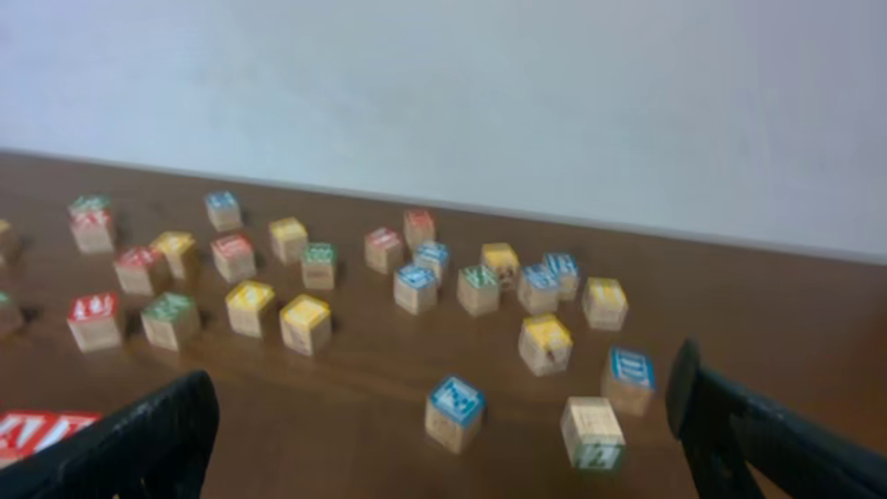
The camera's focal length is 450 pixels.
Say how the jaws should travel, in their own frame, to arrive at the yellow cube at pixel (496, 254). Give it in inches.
You'd move 2.3 in right, 5.3 in down and 14.2 in forward.

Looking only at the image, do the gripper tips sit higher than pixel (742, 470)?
Yes.

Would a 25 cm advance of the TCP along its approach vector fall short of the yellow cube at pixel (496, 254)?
yes

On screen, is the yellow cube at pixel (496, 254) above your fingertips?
Yes.

